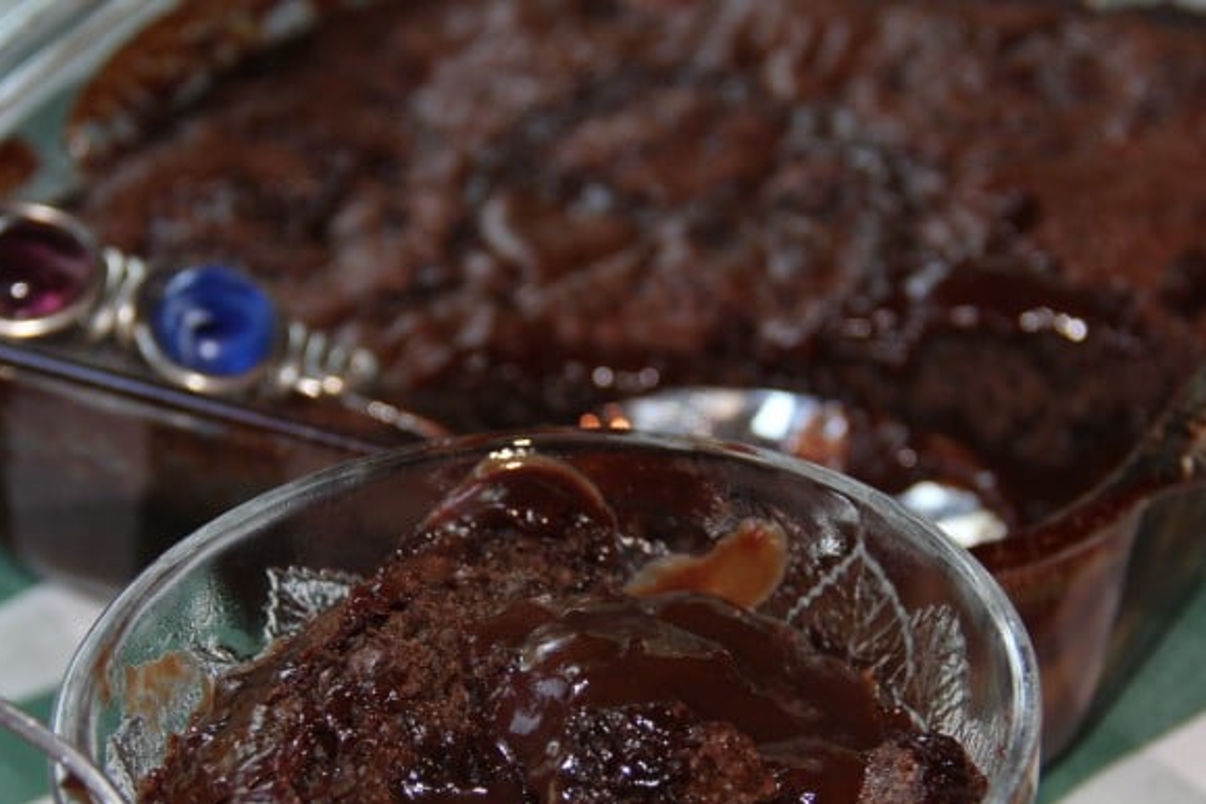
**Question:** Calculate the distance from the blue bead @ (215, 321) to the purple bead @ (23, 267). A rough figure will do. Write numbers in words.
**Answer:** twenty-eight millimetres

**Question:** Calculate the distance from the spoon @ (796, 438) to the dessert portion in bowl @ (559, 757). A rough figure will do. Write numbers in words.
**Answer:** one hundred forty-seven millimetres

**Question:** gripper aperture needed for the blue bead @ (215, 321)? A rough figure will do. Write numbers in words.
**Answer:** fifteen millimetres

**Question:** For this photo, is the dessert portion in bowl @ (559, 757) or the purple bead @ (23, 267) closer to the camera?
**Answer:** the dessert portion in bowl

